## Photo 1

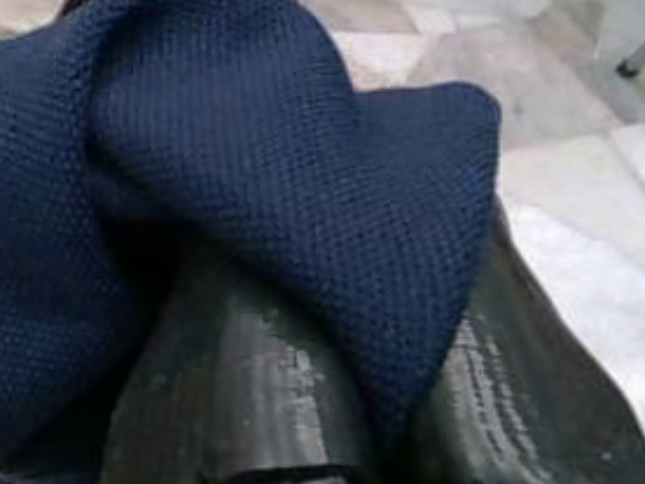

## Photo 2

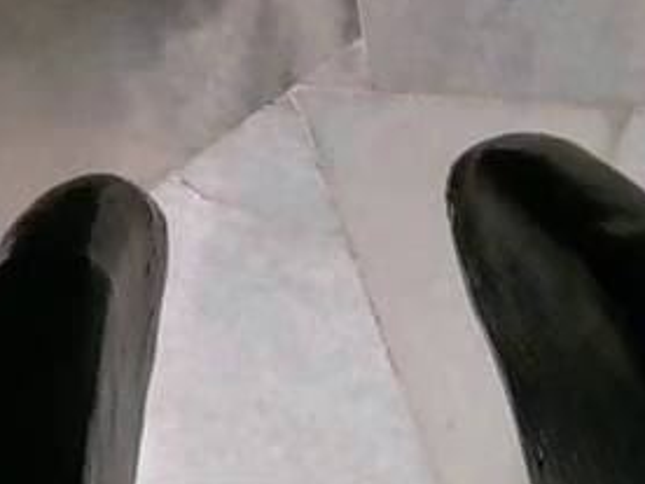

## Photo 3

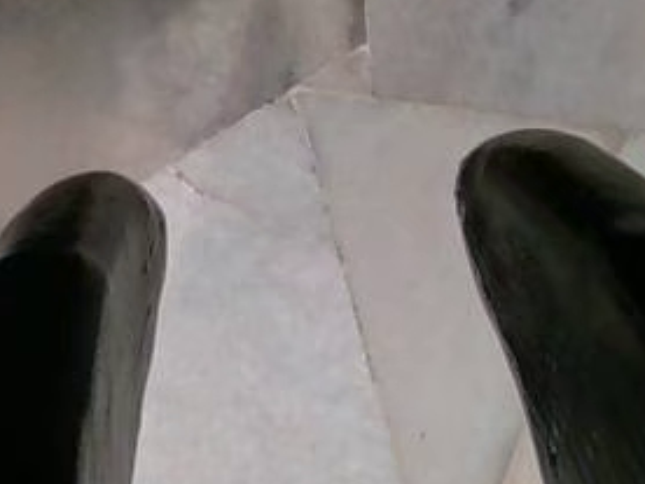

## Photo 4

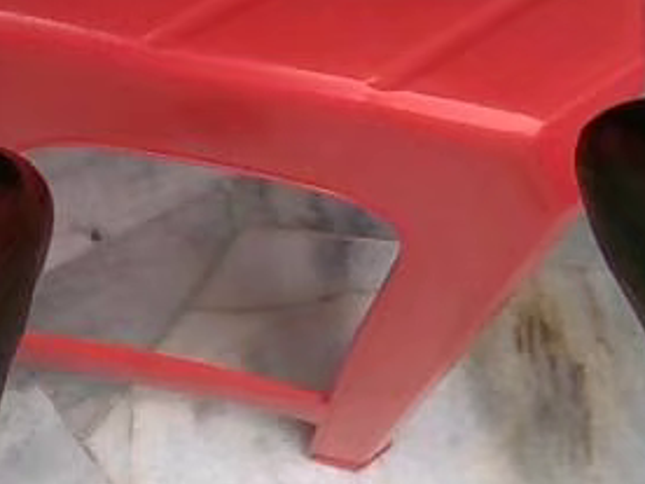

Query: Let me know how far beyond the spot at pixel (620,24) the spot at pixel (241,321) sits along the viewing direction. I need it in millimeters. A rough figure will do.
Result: 407 millimeters
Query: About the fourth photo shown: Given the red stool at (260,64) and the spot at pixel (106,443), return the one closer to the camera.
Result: the red stool at (260,64)
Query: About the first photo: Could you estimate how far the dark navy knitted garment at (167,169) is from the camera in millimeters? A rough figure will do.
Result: 71 millimeters
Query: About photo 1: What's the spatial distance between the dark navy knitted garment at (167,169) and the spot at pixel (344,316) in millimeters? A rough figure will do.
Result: 18 millimeters
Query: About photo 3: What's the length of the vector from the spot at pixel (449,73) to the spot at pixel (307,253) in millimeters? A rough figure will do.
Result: 162 millimeters
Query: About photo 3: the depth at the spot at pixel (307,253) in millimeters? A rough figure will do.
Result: 673 millimeters
